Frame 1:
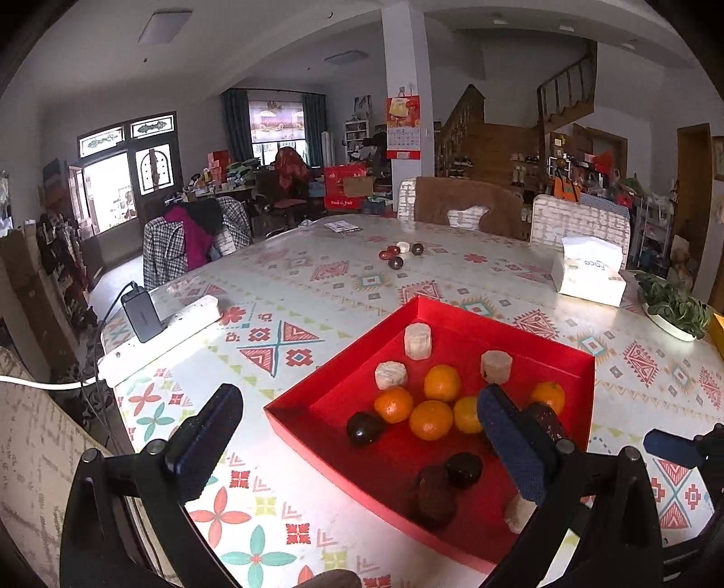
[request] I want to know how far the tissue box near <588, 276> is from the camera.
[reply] 357 millimeters
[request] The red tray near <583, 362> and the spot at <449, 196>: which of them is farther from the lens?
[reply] The spot at <449, 196>
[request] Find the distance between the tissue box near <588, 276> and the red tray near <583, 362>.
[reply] 228 millimeters
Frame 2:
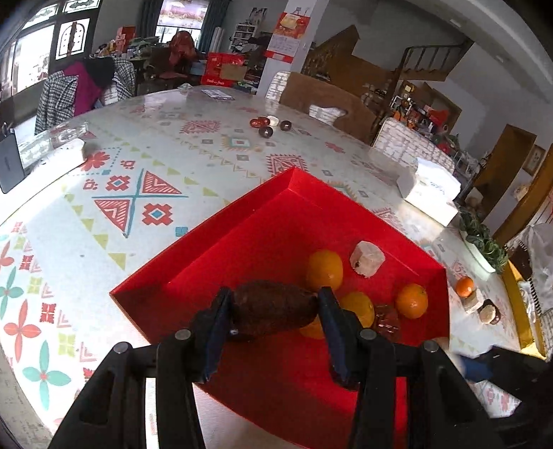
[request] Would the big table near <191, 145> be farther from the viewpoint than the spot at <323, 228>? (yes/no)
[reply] Yes
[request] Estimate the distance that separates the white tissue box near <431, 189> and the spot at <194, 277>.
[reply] 453 millimeters
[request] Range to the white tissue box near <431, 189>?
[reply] 366 millimeters
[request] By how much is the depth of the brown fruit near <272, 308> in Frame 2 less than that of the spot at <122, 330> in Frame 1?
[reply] 267 millimeters
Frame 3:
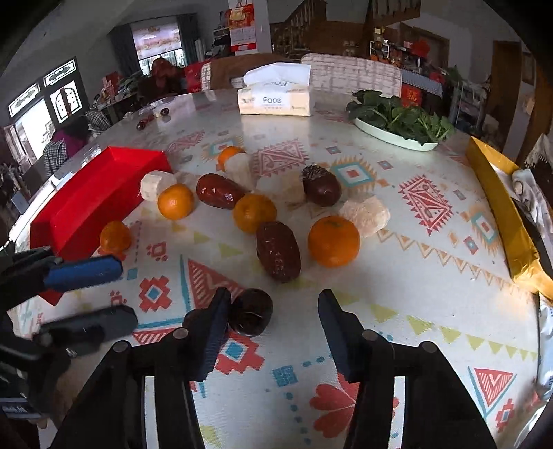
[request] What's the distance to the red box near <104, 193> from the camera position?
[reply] 248 millimeters
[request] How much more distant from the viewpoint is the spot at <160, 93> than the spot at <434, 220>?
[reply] 2378 millimeters
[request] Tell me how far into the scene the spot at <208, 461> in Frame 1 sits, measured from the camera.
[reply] 69 millimeters
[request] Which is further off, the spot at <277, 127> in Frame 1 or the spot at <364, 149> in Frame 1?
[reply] The spot at <277, 127> in Frame 1
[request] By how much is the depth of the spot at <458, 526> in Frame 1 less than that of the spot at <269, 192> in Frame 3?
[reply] 73 millimeters
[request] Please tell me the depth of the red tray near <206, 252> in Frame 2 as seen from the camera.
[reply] 173 millimeters
